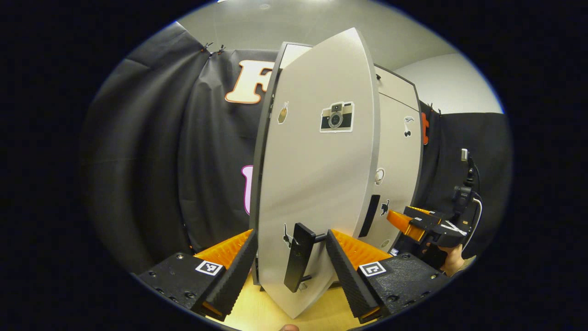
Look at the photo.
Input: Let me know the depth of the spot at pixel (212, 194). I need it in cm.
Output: 61.7 cm.
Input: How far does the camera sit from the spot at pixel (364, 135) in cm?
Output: 12.1 cm.
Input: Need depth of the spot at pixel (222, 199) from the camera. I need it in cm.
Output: 63.0 cm.
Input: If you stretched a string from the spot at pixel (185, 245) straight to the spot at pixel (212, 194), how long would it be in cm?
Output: 39.8 cm.
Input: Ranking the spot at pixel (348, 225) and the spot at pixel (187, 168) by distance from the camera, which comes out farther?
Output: The spot at pixel (187, 168).
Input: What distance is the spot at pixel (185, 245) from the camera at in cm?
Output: 52.9 cm.
